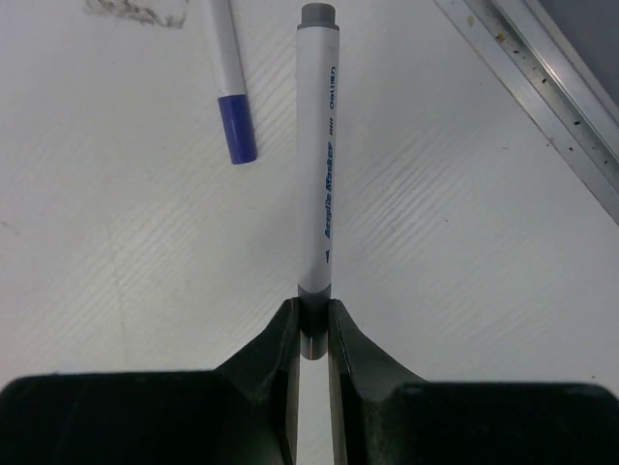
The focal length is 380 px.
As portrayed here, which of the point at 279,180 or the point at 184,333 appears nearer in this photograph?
the point at 279,180

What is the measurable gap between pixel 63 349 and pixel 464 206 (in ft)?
0.818

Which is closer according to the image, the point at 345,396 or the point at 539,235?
the point at 345,396

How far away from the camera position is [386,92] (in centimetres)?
18.3

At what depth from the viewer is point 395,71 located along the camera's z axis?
0.593ft

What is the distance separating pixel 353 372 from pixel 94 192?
18.2 cm

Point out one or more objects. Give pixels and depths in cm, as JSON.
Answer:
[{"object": "purple cap", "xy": [236, 128], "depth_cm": 18.2}, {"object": "white pen", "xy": [318, 165], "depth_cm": 12.1}]

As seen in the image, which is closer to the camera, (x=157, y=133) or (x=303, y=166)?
(x=303, y=166)

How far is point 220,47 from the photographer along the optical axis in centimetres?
17.9

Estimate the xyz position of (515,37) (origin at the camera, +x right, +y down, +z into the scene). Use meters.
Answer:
(0.094, -0.095, 0.178)

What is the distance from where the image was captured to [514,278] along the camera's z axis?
0.209 metres

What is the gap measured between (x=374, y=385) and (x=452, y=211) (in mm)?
144

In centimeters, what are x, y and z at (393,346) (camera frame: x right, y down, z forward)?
(4.5, 6.3, 22.3)

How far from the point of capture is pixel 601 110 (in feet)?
0.610

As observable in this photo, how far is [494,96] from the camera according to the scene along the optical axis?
18.3cm

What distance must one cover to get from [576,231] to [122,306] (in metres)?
0.257

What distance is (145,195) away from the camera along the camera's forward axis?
0.201m

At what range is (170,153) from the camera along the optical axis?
19.5cm
